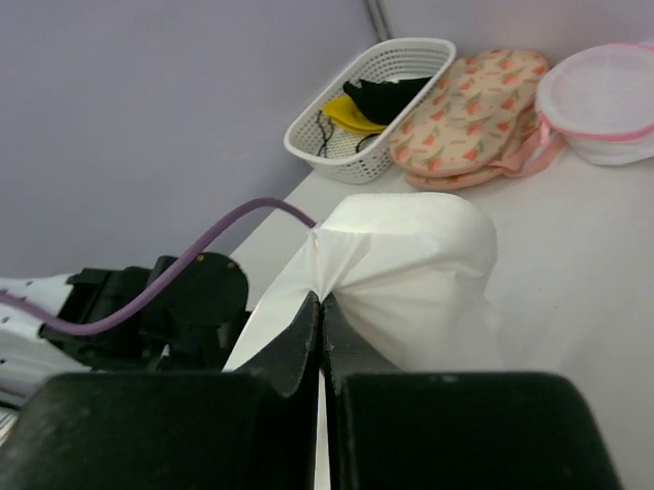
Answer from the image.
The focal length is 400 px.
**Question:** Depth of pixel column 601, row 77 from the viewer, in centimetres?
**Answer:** The depth is 55.0 cm.

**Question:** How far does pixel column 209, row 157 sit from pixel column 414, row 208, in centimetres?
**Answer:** The distance is about 67.5 cm.

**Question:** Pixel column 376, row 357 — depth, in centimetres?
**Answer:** Its depth is about 8.8 cm.

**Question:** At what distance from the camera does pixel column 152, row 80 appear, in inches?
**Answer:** About 25.7 in.

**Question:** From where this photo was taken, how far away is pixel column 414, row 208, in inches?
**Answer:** That's 6.4 in.

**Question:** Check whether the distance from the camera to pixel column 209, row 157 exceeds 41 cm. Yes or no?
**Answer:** Yes

